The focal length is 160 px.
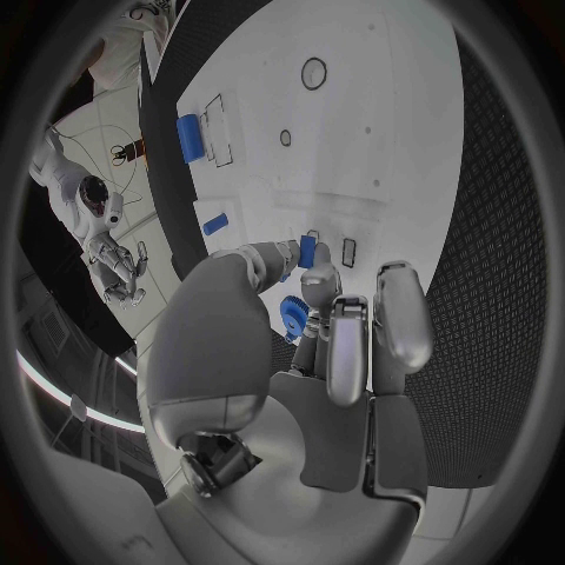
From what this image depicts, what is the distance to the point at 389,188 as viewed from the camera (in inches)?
3.58

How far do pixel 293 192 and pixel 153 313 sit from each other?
188.8 cm

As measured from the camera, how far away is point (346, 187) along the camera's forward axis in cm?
11.1

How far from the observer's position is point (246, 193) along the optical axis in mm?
189

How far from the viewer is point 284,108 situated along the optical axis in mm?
107

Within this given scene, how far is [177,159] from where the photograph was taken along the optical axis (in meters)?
0.292

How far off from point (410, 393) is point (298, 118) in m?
0.292

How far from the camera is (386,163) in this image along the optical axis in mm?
84

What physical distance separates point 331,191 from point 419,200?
0.229 ft

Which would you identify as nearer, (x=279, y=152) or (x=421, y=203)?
(x=421, y=203)

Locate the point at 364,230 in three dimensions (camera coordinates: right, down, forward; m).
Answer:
(0.065, -0.035, 0.118)

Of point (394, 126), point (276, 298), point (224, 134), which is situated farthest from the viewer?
point (276, 298)

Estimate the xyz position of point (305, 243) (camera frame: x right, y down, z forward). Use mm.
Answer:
(18, -28, 135)

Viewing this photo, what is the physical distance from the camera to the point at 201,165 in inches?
8.75

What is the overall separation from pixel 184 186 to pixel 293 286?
0.345 metres

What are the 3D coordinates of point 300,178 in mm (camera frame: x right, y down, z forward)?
(14, -75, 131)

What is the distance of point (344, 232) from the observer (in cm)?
13.0

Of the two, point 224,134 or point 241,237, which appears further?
point 241,237

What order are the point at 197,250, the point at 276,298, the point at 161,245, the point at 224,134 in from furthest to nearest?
the point at 161,245
the point at 197,250
the point at 276,298
the point at 224,134

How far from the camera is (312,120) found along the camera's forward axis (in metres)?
0.100

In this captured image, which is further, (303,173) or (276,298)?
(276,298)

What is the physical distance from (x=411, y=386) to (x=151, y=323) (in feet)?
6.838

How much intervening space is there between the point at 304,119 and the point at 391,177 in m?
0.076
